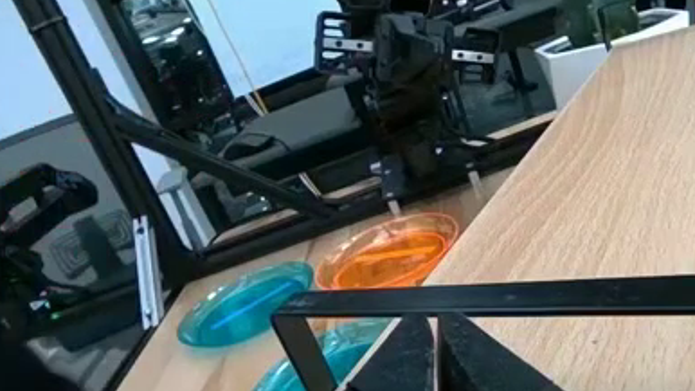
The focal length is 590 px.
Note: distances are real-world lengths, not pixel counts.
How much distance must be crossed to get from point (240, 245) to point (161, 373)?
0.27m

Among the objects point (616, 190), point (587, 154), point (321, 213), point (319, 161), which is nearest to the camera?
point (616, 190)

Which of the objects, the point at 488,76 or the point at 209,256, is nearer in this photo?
the point at 488,76

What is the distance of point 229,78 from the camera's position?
372.2 centimetres

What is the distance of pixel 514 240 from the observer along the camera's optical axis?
223 millimetres

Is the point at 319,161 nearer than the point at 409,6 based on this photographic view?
No

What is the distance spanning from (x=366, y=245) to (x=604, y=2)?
342 millimetres

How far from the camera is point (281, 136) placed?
1260 mm

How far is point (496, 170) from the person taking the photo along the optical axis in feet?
2.47

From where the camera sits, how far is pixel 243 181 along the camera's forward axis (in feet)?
2.59

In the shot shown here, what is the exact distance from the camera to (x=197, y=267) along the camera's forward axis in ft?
2.69

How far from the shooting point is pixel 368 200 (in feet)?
2.56

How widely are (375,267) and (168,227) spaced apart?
336 mm

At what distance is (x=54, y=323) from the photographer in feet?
2.83

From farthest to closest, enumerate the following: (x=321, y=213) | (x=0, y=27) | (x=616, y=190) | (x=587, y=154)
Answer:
(x=0, y=27), (x=321, y=213), (x=587, y=154), (x=616, y=190)

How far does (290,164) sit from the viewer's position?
1.15 meters

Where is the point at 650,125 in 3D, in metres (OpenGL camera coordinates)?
(0.148, 0.034, -0.279)

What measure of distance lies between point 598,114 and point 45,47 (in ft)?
2.14

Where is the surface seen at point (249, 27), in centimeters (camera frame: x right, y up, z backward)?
(-57.9, 99.2, -357.7)

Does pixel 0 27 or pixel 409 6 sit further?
pixel 0 27

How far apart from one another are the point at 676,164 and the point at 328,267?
0.46m

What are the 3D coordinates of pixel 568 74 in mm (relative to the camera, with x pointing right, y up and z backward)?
(209, 114, -549)

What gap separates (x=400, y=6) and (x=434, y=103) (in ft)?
0.55
